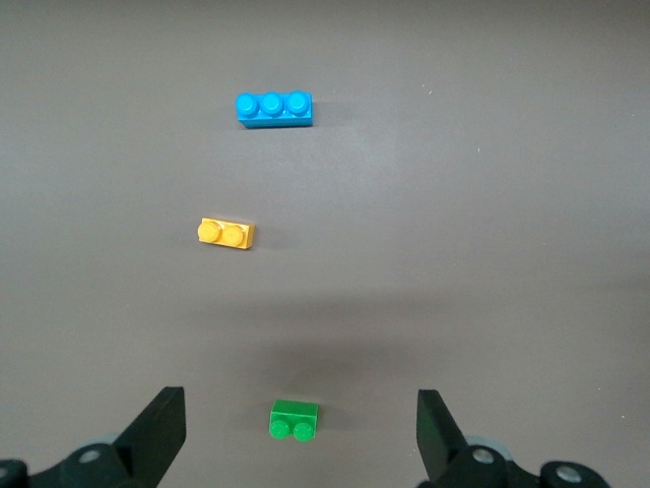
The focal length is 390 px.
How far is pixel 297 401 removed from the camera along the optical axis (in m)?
0.567

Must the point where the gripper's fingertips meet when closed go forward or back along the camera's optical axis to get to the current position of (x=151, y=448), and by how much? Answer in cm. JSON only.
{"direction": "back", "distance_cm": 4.2}

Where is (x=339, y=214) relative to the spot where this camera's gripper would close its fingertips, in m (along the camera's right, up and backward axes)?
(0.026, 0.110, -0.380)

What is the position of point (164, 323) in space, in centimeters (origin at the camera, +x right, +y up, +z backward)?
(-23.5, -10.7, -56.0)

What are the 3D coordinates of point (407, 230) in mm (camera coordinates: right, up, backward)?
(110, 25, -544)

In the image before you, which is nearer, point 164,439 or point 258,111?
point 164,439

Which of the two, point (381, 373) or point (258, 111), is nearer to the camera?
point (258, 111)

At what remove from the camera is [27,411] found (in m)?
0.575

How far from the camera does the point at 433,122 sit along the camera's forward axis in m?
0.532

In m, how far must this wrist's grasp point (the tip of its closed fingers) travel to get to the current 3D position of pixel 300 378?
0.420

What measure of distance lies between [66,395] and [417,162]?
23.91 inches

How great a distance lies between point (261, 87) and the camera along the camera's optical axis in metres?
0.532

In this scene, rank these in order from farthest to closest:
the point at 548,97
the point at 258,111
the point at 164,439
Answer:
the point at 548,97
the point at 258,111
the point at 164,439

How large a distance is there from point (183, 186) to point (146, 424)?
46.9 centimetres

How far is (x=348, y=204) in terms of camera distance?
0.543 m

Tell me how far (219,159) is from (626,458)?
2.362 feet

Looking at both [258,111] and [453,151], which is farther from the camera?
[453,151]

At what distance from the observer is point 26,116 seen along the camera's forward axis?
53.9 centimetres

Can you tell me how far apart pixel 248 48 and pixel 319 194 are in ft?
0.717

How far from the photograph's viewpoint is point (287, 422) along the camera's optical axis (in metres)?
0.527

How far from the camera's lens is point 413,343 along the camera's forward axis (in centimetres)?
55.7

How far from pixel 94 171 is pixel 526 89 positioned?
60.2 cm

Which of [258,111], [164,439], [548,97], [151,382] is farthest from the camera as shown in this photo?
[151,382]

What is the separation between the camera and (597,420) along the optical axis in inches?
22.14

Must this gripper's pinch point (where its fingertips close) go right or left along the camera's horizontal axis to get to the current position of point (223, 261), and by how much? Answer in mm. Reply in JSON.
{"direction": "left", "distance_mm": 136}

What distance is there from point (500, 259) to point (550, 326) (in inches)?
4.78

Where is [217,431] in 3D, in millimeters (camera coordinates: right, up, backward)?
(-162, -268, -573)
